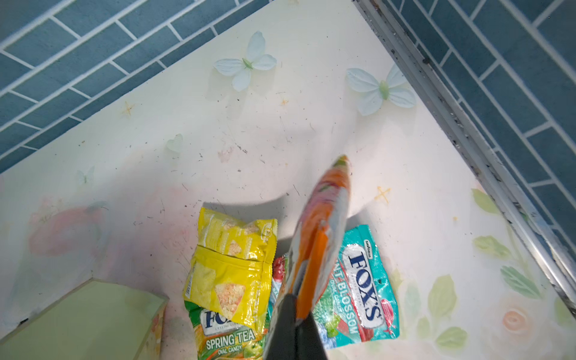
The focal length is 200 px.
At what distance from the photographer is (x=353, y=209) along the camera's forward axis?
0.983 ft

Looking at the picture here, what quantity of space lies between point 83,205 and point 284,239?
0.392 meters

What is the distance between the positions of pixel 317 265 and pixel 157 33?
0.478 metres

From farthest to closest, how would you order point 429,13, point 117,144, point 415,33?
point 117,144, point 415,33, point 429,13

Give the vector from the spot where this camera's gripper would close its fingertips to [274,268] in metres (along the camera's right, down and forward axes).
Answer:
(-0.023, 0.049, 0.175)

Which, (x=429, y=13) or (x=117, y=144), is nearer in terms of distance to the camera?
(x=429, y=13)

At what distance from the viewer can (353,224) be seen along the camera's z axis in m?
0.296

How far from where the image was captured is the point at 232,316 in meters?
0.255

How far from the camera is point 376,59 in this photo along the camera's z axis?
0.333m

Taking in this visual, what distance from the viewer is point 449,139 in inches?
11.62

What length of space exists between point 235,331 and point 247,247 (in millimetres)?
106

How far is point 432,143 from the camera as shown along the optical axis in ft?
0.976

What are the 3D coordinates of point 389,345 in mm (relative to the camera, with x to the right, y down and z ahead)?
(127, 192, 264)

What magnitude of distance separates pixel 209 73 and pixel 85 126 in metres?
0.281

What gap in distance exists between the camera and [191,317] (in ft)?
0.986

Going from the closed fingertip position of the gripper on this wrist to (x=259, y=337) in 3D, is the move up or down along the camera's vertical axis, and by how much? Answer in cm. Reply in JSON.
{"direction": "down", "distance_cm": 13.0}

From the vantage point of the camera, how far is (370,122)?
1.041 feet

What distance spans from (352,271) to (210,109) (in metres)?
0.344

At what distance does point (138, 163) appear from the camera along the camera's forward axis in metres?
0.376

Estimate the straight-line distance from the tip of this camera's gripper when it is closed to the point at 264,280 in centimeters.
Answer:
17.9

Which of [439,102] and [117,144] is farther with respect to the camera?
[117,144]

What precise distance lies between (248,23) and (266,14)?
1.45 inches

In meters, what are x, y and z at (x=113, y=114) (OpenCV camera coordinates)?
(-0.360, -0.139, 0.406)

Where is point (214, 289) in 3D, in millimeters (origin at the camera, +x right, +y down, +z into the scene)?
(-103, 124, 266)

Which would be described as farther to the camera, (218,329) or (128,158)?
(128,158)

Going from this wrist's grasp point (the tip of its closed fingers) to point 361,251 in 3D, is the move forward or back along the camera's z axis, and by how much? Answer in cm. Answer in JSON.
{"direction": "forward", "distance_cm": 17.3}

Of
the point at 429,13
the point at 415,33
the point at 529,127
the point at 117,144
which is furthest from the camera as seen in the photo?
the point at 117,144
